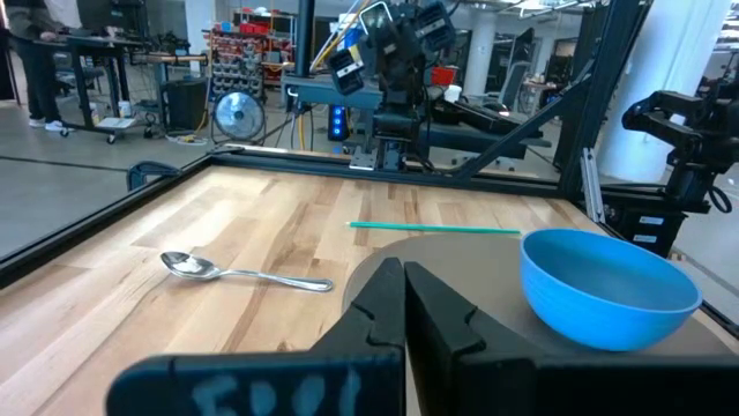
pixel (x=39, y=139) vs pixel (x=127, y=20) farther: pixel (x=127, y=20)
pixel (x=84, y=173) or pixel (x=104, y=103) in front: pixel (x=84, y=173)
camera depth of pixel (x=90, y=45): 308 centimetres
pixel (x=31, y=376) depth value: 25 centimetres
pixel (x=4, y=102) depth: 325 centimetres
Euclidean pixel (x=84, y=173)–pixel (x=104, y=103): 155 centimetres
